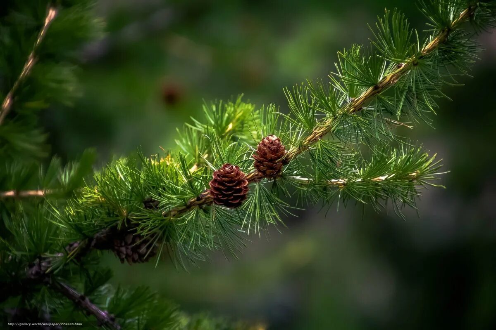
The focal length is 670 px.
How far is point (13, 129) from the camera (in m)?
0.566
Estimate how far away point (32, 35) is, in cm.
56.7
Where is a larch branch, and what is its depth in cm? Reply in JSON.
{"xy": [345, 109], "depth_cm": 43.8}
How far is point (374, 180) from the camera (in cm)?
45.6
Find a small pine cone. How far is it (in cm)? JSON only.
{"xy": [133, 248], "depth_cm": 46.2}
